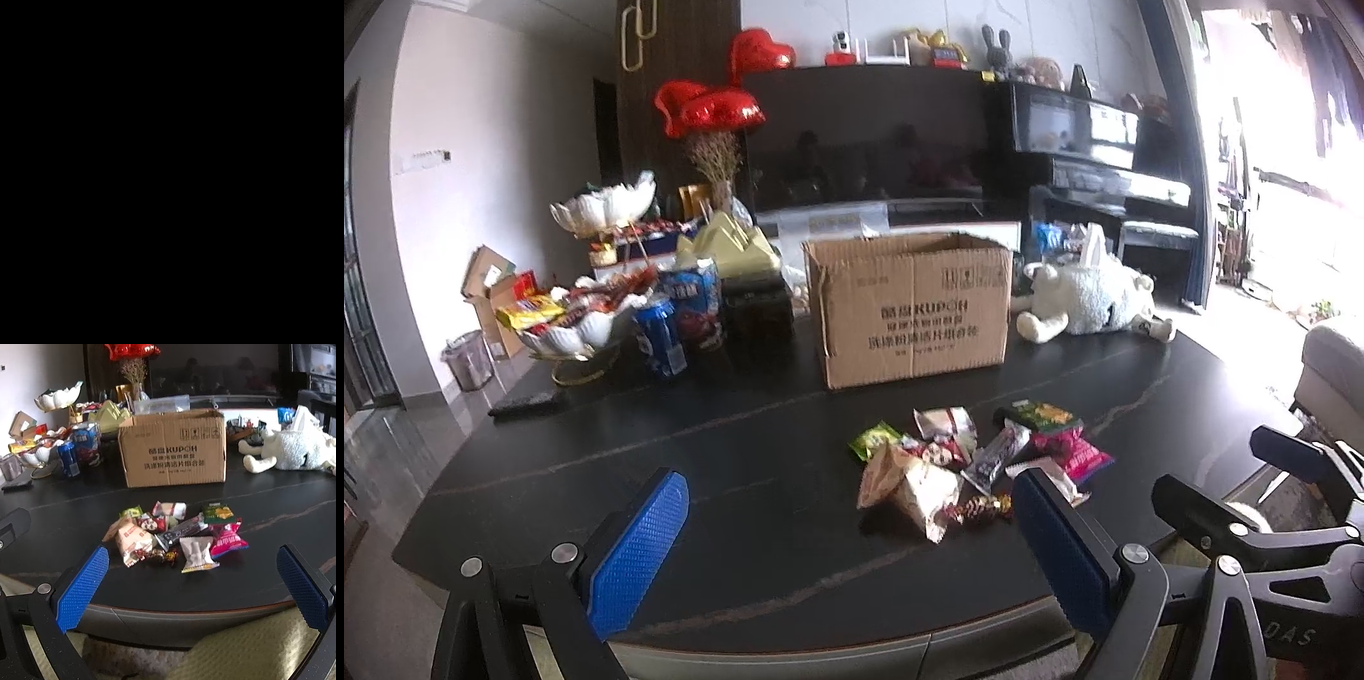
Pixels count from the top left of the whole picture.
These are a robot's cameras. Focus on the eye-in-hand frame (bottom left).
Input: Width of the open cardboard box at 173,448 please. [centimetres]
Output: 23.4 centimetres.
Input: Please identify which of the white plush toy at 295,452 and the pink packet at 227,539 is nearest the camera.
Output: The pink packet.
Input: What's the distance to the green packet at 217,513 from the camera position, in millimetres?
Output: 332 millimetres.
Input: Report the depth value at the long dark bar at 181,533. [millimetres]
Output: 322 millimetres.
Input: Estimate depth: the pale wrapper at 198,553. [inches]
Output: 10.6 inches.
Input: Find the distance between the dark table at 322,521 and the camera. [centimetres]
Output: 33.2 centimetres.
